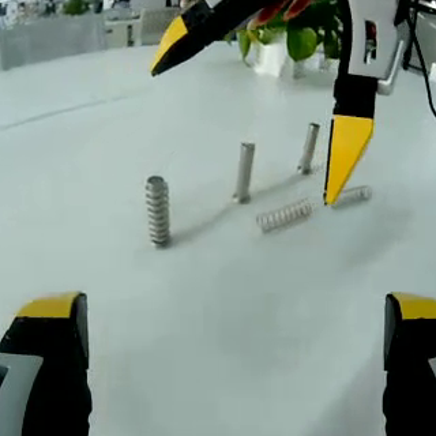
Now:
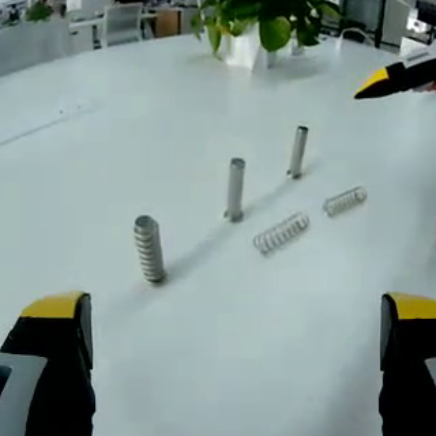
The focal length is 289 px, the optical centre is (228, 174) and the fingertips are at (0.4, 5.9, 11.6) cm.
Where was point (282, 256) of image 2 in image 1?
[284, 237]
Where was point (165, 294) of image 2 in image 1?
[169, 257]
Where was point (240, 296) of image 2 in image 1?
[237, 266]
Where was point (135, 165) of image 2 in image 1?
[156, 148]
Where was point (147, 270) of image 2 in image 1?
[154, 231]
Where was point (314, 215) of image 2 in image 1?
[317, 205]
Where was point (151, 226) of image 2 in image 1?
[162, 187]
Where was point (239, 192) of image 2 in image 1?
[247, 176]
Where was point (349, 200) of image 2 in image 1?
[354, 197]
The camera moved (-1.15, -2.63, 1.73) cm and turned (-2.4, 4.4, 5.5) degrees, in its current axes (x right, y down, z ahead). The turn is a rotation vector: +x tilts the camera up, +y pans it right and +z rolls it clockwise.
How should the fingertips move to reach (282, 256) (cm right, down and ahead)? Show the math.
Same point in image 1: (284, 237)
Lens distortion: small
With the camera's turn undone = (284, 237) rotated by (2.4, -4.4, -5.5) degrees = (266, 219)
Disparity in y = 219 - 256 = -37 px
Pixels from centre = 219 - 174 = 45 px
Depth = (focal length × move down - pixels from centre × move ahead) / disparity = (289 × (-2.63) - 45 × 1.73) / (-37) = (-760.07 - 77.85) / (-37) = -837.92 / (-37) = 22.6 cm
Right of the camera ≈ 4.4 cm
Down from the camera ≈ 6.7 cm
From the fingertips = (right, down, depth) - fingertips = (4.4, 6.7, 22.6) - (0.4, 5.9, 11.6) = (4.0, 0.8, 11.0) cm
Between the fingers? no
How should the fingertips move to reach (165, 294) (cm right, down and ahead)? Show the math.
Same point in image 1: (169, 257)
Lens distortion: too large to triangulate
Depth ≈ 18.7 cm
Right of the camera ≈ -4.5 cm
Down from the camera ≈ 8.5 cm
From the fingertips = (right, down, depth) - fingertips = (-4.5, 8.5, 18.7) - (0.4, 5.9, 11.6) = (-4.9, 2.6, 7.1) cm
Between the fingers? no
